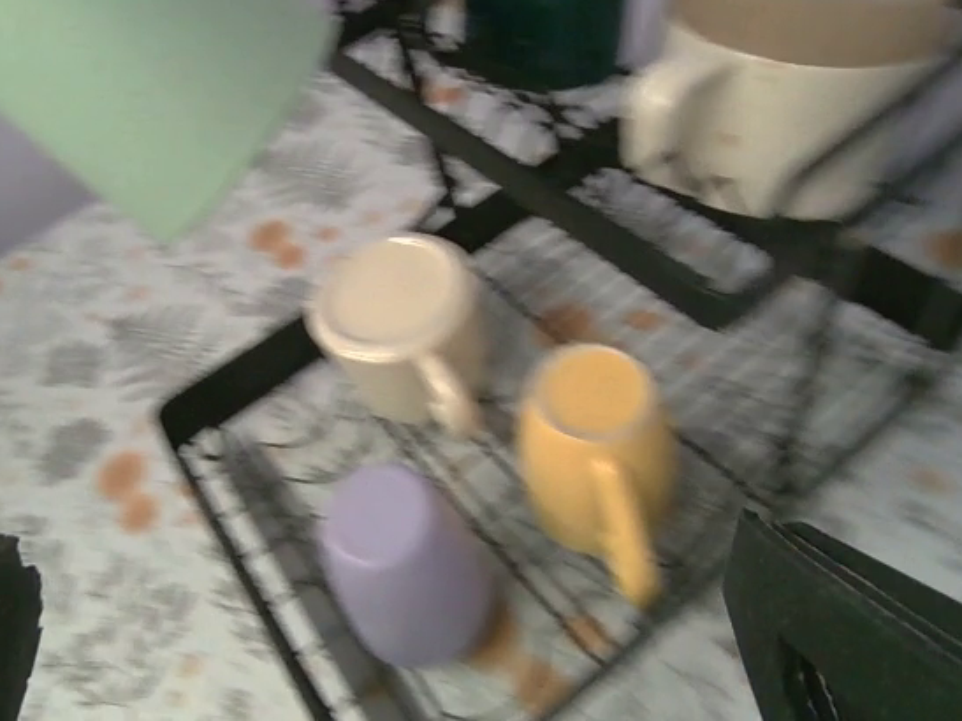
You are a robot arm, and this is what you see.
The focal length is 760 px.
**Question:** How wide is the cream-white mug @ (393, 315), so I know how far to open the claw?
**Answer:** 10.6 centimetres.

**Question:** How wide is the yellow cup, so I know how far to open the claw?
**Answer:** 7.4 centimetres.

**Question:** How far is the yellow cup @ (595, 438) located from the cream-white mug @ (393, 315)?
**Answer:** 14.9 centimetres.

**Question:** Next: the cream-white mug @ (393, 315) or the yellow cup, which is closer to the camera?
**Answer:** The yellow cup.

